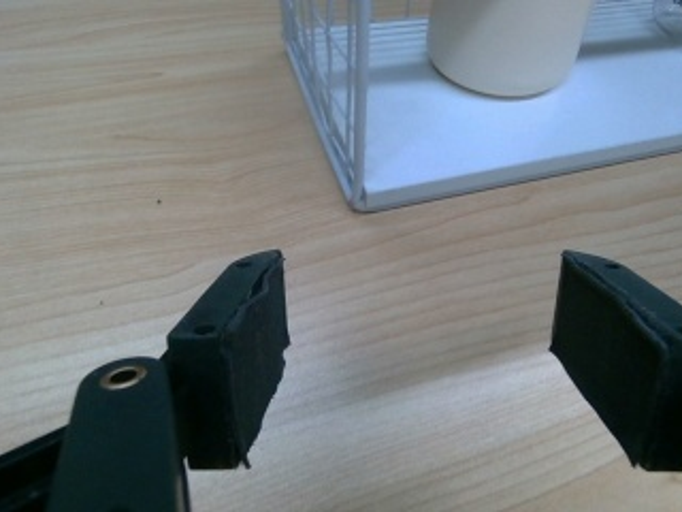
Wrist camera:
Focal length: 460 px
Could you check if the point at (190, 71) is closer to the camera than 0.6 m?
a: Yes b: No
Answer: a
What's the camera's distance to the point at (344, 30)?
a: 0.477 m b: 0.291 m
Answer: b
Seen from the camera, which is farther off, the point at (452, 214) or the point at (427, 310)?
a: the point at (427, 310) b: the point at (452, 214)
Answer: b
What's the straight distance from the point at (190, 71) over to the point at (452, 214)?
a: 0.099 m b: 0.185 m
Answer: b
The point at (344, 30) from the point at (495, 240), distance?
a: 0.054 m b: 0.173 m c: 0.311 m d: 0.097 m
Answer: b
Determine the distance from the point at (553, 167) to the point at (120, 161).
a: 0.129 m b: 0.214 m c: 0.078 m d: 0.047 m
Answer: b
